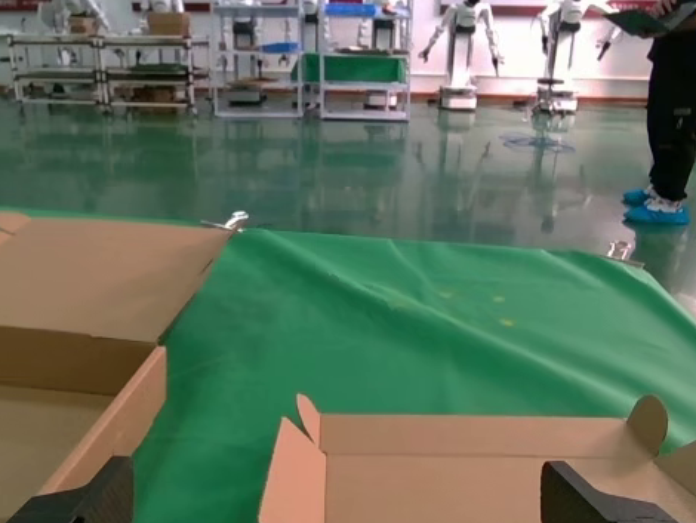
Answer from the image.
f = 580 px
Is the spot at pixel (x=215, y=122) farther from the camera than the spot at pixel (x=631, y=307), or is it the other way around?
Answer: The more distant is the spot at pixel (x=215, y=122).
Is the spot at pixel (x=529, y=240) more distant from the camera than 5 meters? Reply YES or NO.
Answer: NO
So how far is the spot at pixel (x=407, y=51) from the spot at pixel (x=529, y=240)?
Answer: That's roughly 2.40 meters.
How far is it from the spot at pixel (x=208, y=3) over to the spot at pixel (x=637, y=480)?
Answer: Best guess: 5.76 meters.
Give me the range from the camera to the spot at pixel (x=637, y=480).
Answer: Looks like 0.40 meters.
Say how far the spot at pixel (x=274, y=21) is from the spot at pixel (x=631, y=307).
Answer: They're about 4.91 meters apart.
